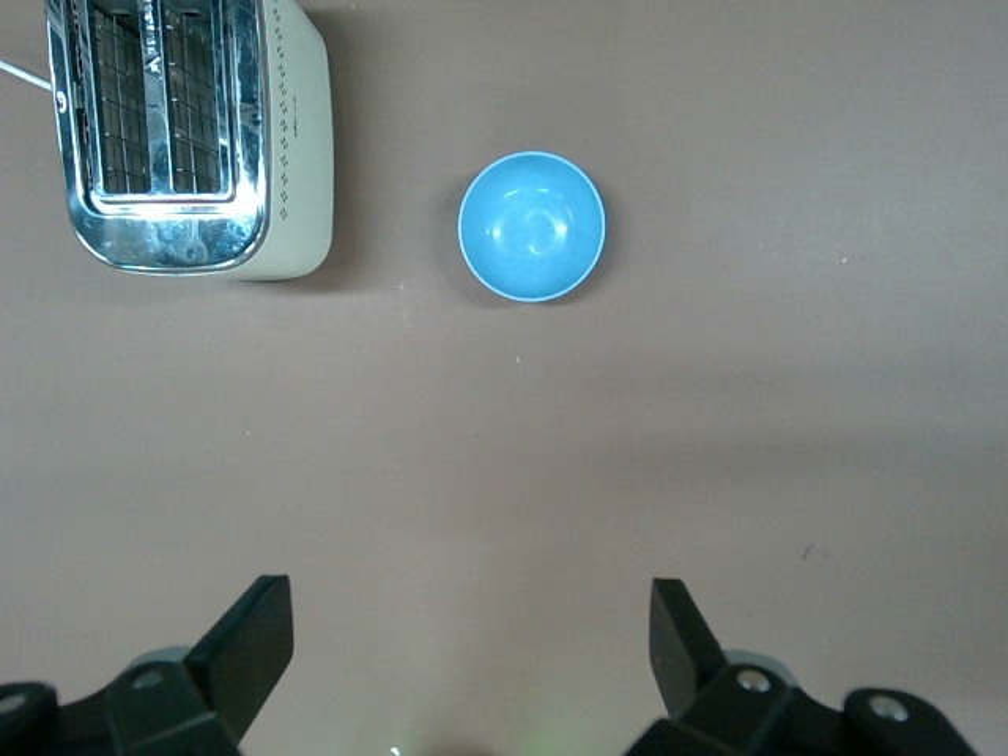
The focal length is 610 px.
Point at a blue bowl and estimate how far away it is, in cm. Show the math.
Location: (533, 213)
Endpoints: (531, 151), (531, 301)
Size in pixels = 301 - 151 = 150 px
Physical size ≈ 13.7 cm
Depth = focal length × physical size / size in pixels = 610 × 13.7 / 150 = 55.7 cm
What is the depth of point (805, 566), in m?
0.65
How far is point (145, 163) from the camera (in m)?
0.47
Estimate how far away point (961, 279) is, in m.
0.60
